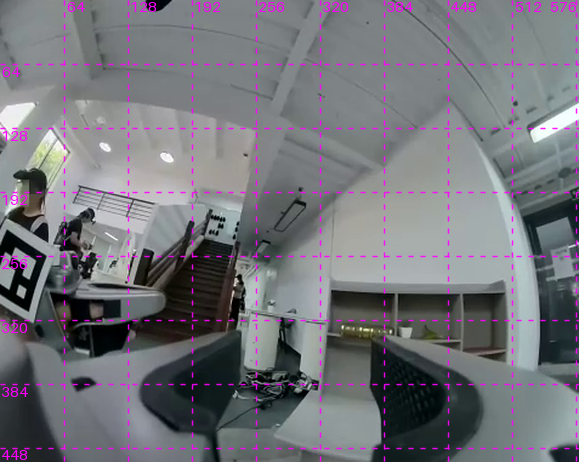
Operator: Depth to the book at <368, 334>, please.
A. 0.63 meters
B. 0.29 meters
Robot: A.
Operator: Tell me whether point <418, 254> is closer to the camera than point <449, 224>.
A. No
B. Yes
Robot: A.
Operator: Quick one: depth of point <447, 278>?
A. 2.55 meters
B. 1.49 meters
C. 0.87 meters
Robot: C.
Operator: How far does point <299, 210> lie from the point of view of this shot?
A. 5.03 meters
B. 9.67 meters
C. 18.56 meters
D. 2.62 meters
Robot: D.
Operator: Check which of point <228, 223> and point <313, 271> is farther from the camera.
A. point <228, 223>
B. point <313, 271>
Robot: A.
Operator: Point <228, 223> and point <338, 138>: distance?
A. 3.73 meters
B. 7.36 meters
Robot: B.
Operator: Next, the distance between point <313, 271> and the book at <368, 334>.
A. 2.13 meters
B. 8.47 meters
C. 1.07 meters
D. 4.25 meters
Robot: A.
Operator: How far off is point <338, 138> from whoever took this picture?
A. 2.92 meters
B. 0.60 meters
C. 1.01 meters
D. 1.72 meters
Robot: D.
